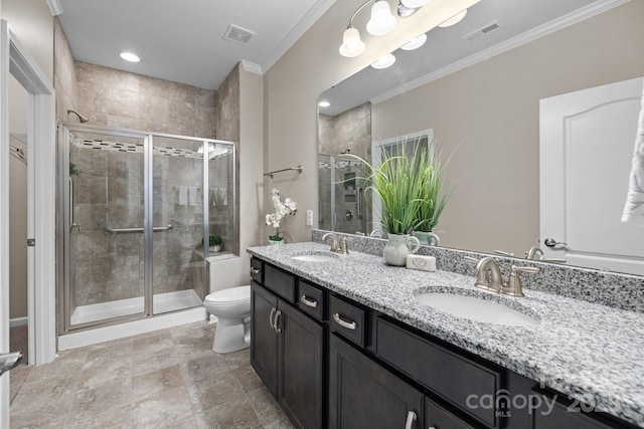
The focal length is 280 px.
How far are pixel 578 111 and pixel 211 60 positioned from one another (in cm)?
311

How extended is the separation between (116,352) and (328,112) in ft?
8.26

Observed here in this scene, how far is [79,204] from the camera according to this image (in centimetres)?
270

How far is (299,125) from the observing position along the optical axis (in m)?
2.46

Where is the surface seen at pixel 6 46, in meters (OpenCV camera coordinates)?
(-1.48, -0.79, 1.33)

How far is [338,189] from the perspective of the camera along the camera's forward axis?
2.01 metres

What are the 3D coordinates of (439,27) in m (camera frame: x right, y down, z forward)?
(0.56, -0.89, 1.35)

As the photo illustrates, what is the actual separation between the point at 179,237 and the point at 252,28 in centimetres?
219

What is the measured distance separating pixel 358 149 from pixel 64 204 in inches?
95.2

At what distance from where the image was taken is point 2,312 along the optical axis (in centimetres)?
133

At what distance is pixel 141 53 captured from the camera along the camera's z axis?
110 inches

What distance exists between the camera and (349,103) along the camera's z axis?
1.91 meters

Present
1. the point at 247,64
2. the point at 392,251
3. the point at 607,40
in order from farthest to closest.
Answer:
1. the point at 247,64
2. the point at 392,251
3. the point at 607,40

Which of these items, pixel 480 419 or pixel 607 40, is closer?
pixel 480 419

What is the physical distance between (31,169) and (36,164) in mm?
46

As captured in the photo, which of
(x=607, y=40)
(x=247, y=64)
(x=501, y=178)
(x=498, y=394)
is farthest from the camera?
(x=247, y=64)

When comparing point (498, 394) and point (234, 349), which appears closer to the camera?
point (498, 394)

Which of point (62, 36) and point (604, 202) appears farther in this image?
point (62, 36)

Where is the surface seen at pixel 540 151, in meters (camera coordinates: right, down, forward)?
(0.78, -0.22, 1.01)

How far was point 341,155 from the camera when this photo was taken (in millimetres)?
1992

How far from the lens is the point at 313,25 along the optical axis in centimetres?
227

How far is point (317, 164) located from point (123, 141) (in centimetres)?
201

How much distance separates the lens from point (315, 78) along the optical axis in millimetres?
2256
